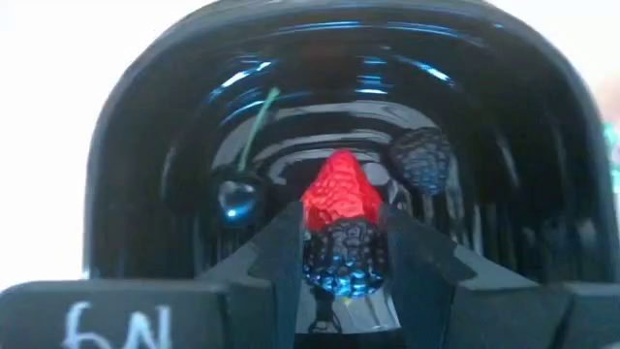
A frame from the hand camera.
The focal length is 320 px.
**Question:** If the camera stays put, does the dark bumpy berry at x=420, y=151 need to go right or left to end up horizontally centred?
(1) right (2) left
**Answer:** (2)

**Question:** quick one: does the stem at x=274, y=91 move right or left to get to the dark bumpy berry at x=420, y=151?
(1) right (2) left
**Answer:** (1)

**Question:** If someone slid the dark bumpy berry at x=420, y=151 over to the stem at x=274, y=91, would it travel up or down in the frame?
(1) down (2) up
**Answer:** (2)

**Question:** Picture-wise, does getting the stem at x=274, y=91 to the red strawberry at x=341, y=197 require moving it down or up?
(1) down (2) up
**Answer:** (1)

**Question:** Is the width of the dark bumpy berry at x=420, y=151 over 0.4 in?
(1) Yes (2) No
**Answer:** (1)

